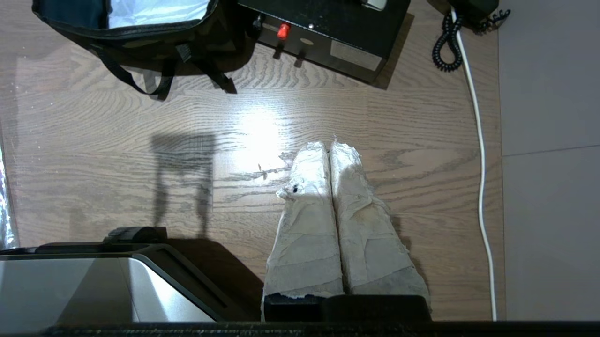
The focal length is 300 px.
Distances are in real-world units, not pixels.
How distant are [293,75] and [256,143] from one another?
164mm

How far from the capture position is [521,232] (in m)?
0.571

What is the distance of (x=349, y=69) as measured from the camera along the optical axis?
59.4 centimetres

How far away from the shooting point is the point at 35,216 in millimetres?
645

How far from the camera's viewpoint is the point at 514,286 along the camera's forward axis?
0.592 m

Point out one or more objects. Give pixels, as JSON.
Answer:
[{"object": "white cable", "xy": [481, 187]}]

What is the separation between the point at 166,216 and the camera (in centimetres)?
63.9

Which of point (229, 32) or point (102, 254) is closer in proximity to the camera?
point (102, 254)

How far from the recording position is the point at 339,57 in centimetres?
55.5

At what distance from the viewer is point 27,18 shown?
658 millimetres

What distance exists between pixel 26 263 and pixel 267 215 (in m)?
0.377

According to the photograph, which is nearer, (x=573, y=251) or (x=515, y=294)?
(x=573, y=251)

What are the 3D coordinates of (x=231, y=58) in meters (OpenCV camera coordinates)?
(-0.149, -0.240, 0.645)

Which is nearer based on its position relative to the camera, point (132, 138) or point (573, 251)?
point (573, 251)

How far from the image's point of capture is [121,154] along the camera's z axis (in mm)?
645

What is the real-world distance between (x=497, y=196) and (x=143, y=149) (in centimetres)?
75.2

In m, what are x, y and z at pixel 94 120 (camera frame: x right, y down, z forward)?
(-0.448, -0.108, 0.648)

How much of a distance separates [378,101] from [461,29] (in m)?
0.231
